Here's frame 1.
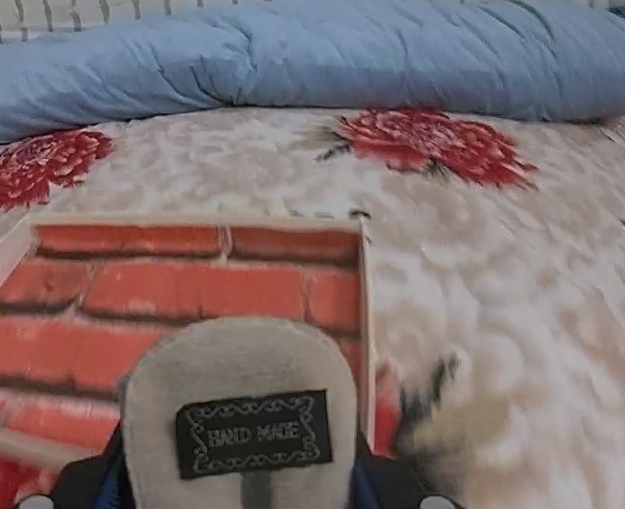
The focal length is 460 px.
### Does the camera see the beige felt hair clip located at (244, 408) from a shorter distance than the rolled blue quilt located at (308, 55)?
Yep

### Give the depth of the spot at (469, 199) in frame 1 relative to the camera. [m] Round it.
0.46 metres

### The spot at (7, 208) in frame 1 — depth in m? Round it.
0.49 metres

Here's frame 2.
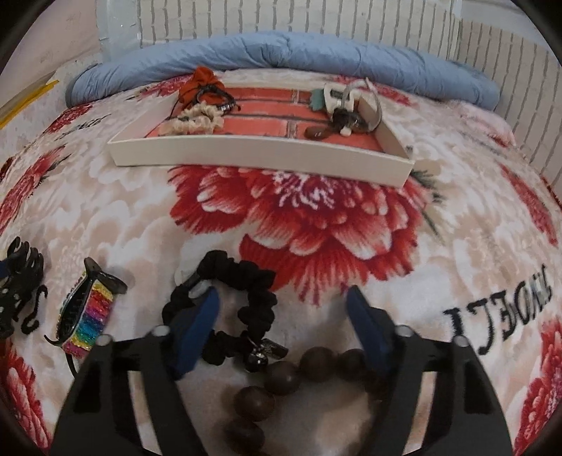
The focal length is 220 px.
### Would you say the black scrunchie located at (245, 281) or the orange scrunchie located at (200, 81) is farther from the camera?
The orange scrunchie

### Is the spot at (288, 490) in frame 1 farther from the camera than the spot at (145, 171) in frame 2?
Nope

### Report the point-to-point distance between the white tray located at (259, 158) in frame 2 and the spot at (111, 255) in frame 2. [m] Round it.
0.15 metres

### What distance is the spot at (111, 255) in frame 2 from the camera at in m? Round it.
0.13 metres

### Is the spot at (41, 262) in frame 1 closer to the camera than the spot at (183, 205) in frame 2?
Nope

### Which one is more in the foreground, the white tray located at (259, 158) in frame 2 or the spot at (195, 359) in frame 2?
The spot at (195, 359) in frame 2

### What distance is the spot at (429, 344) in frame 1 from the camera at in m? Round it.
0.32 metres

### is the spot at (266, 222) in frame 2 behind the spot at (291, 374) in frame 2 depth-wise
Yep

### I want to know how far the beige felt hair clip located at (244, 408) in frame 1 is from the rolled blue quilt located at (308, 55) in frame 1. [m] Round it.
0.69 metres

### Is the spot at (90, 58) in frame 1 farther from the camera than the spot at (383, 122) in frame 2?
Yep

